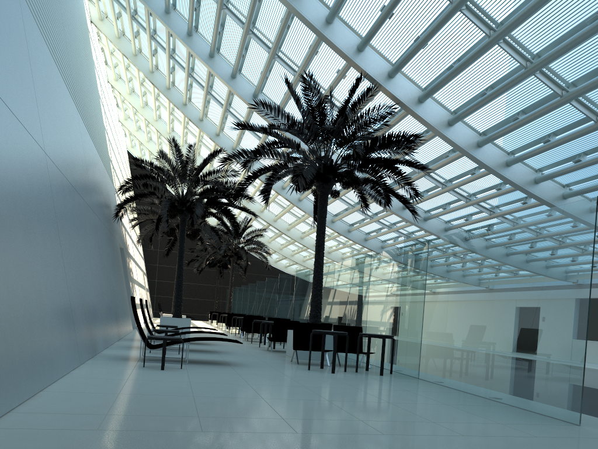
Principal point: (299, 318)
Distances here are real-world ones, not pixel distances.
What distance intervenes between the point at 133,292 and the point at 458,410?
61.0ft

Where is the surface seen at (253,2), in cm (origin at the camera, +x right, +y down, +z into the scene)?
(-118, -817, 1315)

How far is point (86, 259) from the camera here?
33.3 feet

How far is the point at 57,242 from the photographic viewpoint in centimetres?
762

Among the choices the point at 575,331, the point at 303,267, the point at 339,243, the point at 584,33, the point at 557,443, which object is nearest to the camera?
the point at 557,443

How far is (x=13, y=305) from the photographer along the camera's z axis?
5002mm

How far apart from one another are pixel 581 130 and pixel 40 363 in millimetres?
11194

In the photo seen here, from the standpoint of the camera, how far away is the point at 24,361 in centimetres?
508

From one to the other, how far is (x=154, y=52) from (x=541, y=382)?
21.0 metres

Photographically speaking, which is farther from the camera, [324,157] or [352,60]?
[352,60]

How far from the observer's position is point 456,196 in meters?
16.4

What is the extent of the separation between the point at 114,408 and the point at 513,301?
17.7 ft

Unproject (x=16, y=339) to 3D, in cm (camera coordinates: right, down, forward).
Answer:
(-275, 19, 495)

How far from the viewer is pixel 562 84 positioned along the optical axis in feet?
33.1

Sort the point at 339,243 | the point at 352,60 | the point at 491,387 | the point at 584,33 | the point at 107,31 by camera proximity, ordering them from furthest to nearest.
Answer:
the point at 339,243 → the point at 107,31 → the point at 352,60 → the point at 584,33 → the point at 491,387

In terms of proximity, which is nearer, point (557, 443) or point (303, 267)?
point (557, 443)

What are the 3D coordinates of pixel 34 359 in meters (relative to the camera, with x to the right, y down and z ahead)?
(-2.83, 0.43, 5.44)

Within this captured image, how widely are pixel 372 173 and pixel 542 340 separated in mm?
6518

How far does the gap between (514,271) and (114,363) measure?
21.1 feet

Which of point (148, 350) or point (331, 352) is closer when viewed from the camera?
point (148, 350)

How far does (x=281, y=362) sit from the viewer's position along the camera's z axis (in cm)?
1082

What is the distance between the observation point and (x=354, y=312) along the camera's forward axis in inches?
485

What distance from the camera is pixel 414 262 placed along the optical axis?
31.4 ft
